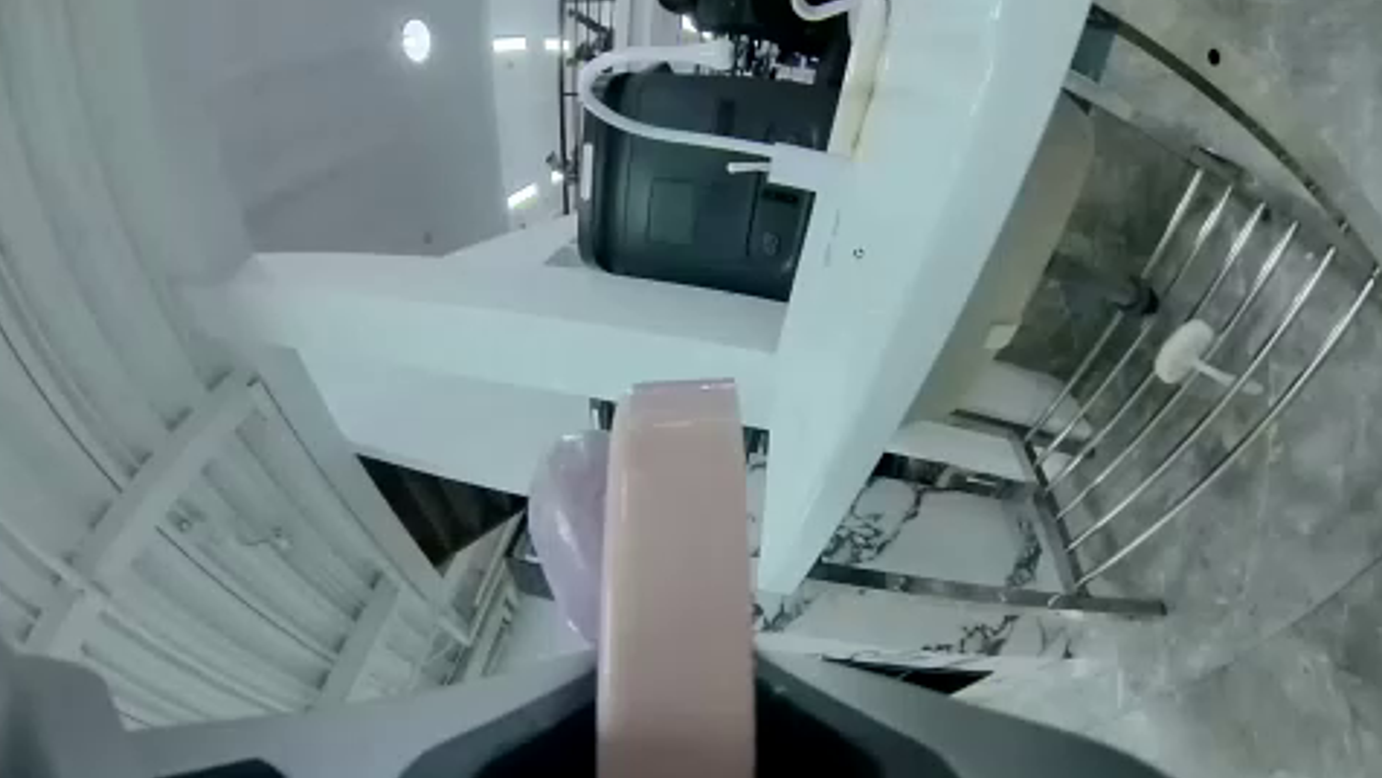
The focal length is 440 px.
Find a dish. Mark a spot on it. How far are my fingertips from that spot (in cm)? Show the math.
Where the fingertips would meet: pixel (675, 651), depth ≈ 10.7 cm
Dish: pixel (675, 573), depth ≈ 8.5 cm
Forward = object depth − fingertip depth = 8.5 − 10.7 = -2.2 cm
Right of the fingertips ≈ 0.1 cm
Down from the fingertips ≈ -2.8 cm
Total distance = √(forward² + right² + down²) = √((-2.2)² + 0.1² + (-2.8)²) = 3.6 cm
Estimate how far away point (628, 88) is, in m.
0.866
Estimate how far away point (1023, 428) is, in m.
0.825
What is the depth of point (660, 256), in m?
1.066
